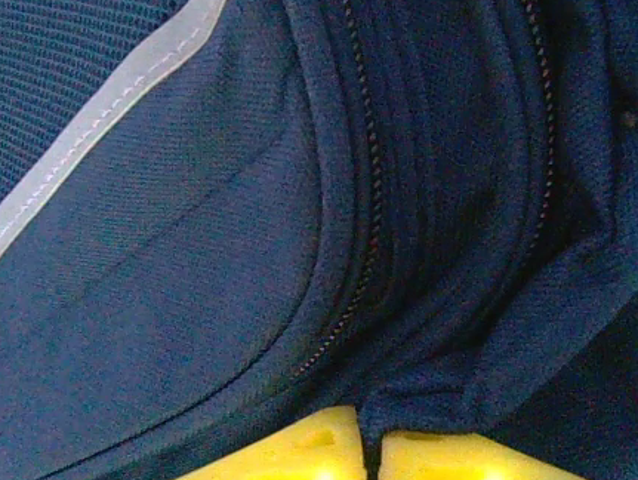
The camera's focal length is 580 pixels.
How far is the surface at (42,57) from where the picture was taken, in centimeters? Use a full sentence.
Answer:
From the lens, the surface at (42,57) is about 12.2 cm away.
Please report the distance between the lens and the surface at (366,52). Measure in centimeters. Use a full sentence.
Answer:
The camera is separated from the surface at (366,52) by 8.5 cm.
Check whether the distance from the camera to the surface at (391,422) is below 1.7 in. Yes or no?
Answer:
No
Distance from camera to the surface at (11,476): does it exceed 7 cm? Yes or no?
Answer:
Yes
